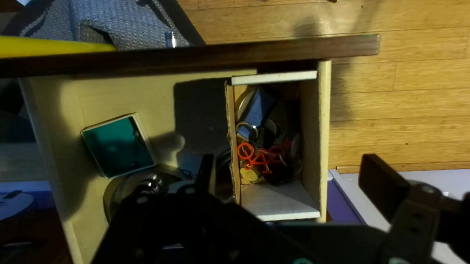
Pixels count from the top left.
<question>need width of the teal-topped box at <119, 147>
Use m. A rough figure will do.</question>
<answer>0.07 m</answer>
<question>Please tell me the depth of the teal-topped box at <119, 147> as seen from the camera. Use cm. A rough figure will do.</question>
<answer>35 cm</answer>
